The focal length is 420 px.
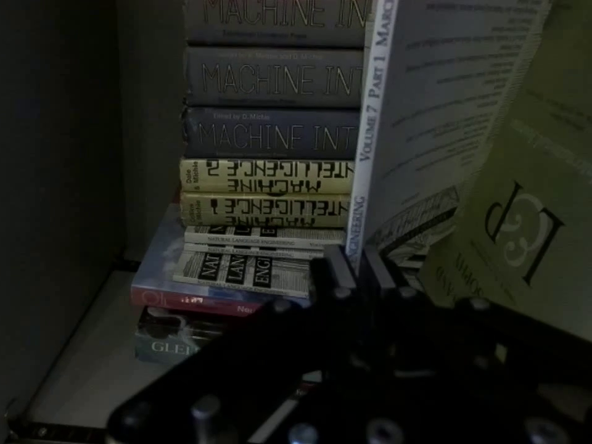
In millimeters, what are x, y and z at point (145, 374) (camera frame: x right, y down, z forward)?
(-138, 140, 380)

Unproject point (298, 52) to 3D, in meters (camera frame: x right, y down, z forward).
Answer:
(0.001, -0.111, 0.277)

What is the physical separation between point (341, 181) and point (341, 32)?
0.105m

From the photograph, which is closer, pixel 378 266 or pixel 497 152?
pixel 378 266

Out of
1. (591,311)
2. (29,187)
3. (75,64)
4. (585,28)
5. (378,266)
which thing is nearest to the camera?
(378,266)

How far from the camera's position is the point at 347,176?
323 mm

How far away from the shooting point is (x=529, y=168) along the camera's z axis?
232 millimetres

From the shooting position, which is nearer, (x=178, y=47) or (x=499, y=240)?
(x=499, y=240)

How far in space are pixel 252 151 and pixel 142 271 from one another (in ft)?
0.413

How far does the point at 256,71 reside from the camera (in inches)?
11.13

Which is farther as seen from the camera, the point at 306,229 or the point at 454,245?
the point at 306,229

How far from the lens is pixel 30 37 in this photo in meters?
0.270

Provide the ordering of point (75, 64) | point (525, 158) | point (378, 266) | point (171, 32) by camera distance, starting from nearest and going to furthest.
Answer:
point (378, 266) → point (525, 158) → point (75, 64) → point (171, 32)

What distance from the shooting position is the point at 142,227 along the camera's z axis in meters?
0.525

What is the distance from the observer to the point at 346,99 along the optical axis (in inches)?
11.57

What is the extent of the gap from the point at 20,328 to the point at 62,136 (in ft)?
0.497

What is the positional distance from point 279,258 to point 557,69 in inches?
8.75

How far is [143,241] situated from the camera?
534mm

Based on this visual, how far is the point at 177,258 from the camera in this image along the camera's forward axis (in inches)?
13.32

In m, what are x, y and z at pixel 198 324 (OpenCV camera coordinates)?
(-0.073, 0.077, 0.314)

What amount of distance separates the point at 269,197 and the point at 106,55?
0.736 ft

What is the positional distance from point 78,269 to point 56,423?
0.444 feet

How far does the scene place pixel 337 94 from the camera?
11.49 inches
